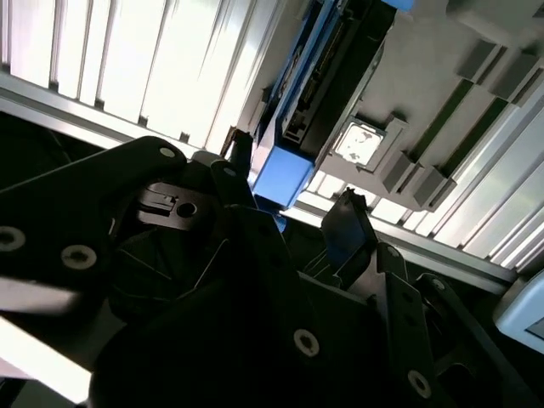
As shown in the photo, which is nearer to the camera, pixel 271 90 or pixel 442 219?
pixel 271 90

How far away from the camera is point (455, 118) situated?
29.2 centimetres

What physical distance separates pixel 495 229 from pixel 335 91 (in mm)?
317

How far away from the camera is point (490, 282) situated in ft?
1.304

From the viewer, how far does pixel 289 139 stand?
5.93 inches

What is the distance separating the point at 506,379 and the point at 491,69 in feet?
0.812

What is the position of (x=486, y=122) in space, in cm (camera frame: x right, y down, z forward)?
(18.7, -6.9, 28.8)

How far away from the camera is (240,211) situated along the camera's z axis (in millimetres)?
90

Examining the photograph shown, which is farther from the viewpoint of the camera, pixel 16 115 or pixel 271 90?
pixel 16 115

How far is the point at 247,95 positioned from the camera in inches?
11.46

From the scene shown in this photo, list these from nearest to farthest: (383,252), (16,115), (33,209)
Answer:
(33,209)
(383,252)
(16,115)

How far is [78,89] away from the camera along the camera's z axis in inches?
11.52

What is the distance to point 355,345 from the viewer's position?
0.076 m

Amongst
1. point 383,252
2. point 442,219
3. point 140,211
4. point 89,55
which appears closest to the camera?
point 140,211

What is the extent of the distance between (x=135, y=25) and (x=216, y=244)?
24.8cm

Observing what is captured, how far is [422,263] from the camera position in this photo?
0.385 meters

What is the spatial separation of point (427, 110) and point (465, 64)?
0.142 feet

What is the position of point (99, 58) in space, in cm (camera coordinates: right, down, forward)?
(-14.4, -12.1, 27.9)

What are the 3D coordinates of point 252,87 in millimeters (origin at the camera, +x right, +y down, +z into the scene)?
(-15, -97, 286)

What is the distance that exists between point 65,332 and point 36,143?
1.411m

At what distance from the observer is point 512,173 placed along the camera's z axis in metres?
0.326

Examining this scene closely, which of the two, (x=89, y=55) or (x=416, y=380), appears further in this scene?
(x=89, y=55)
